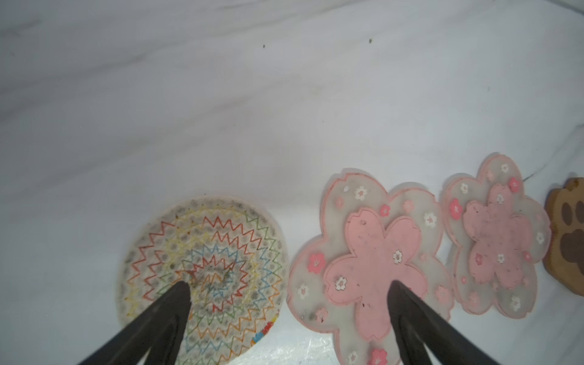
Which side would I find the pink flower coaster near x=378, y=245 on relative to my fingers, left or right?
right
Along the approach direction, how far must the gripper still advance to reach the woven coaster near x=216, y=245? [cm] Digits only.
4.5
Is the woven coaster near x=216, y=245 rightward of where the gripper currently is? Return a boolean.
false
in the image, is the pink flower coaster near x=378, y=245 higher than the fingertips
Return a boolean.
true
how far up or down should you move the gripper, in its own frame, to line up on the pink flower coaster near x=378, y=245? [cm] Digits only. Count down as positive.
3.8
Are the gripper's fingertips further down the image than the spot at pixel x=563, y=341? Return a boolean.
false
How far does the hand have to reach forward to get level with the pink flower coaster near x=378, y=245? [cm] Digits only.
6.8
